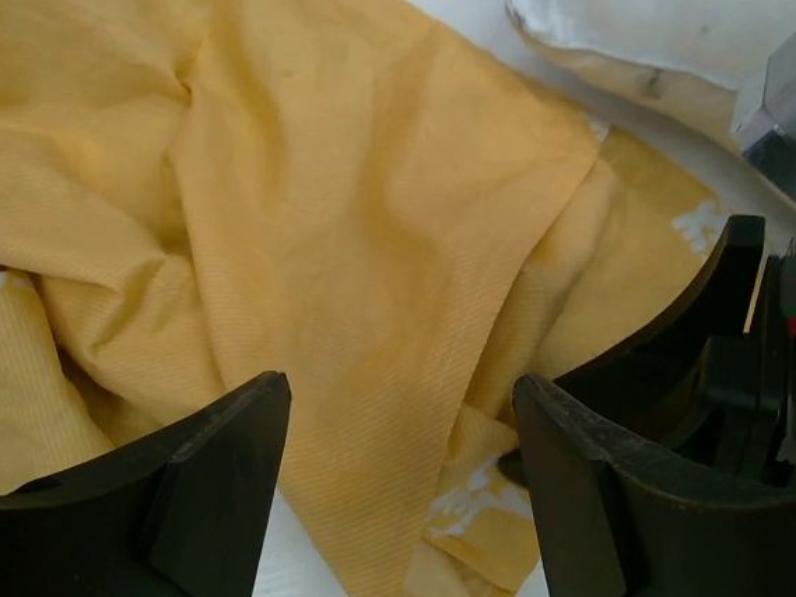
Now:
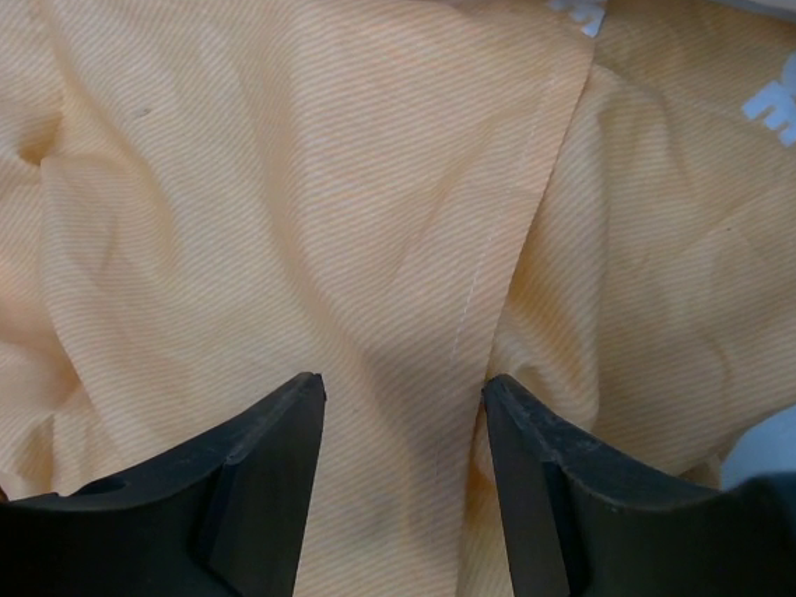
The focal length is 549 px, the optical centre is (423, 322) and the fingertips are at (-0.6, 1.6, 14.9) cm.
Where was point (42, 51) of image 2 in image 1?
[201, 8]
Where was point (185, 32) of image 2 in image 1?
[341, 36]
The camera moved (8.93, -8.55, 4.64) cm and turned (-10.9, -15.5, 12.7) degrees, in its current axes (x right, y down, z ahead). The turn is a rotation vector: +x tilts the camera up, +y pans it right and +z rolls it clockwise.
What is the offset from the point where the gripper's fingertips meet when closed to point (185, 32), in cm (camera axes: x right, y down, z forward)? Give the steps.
In image 1: (341, 36)
Lens distortion: small
With the camera's turn undone = (341, 36) rotated by (10.9, 15.5, -12.7) degrees = (409, -93)
Shift in x = 409 - 185 = 224 px
Pixels from centre = 409 - 423 = -14 px
Depth = (focal length * move right - pixels from centre * move ahead) / shift = (549 * 8.93 - (-14) * 4.64) / 224 = (4902.57 - (-64.96)) / 224 = 4967.53 / 224 = 22.2 cm
Right of the camera ≈ -9.7 cm
Down from the camera ≈ -11.9 cm
From the fingertips = (right, down, depth) - fingertips = (-9.7, -11.9, 22.2) - (-0.6, 1.6, 14.9) = (-9.1, -13.5, 7.3) cm
Between the fingers? no
